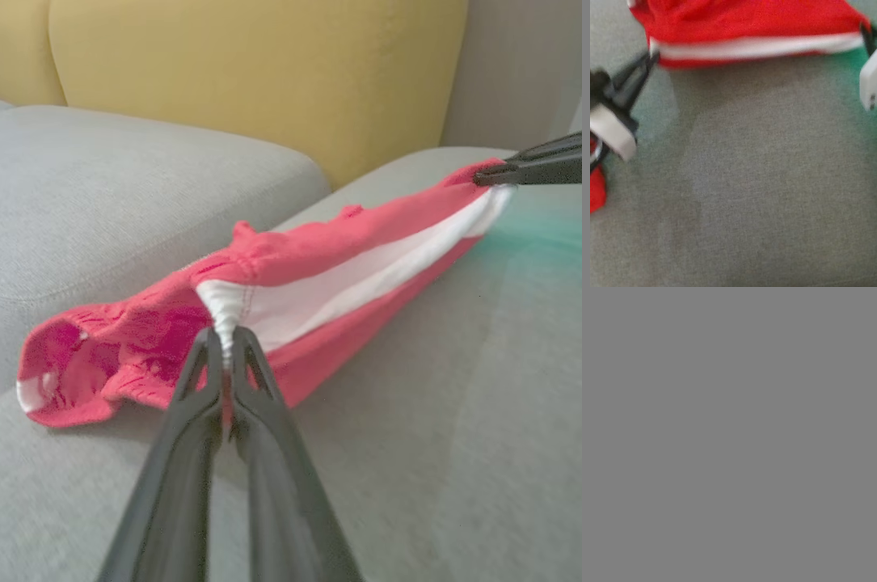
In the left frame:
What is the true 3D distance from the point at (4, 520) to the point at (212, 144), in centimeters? 63.7
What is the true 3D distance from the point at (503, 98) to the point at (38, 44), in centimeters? 131.6
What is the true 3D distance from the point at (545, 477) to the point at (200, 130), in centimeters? 79.1
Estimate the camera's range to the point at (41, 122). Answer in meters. 0.853
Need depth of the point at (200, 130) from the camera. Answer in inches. 31.2
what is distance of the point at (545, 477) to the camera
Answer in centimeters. 17.6
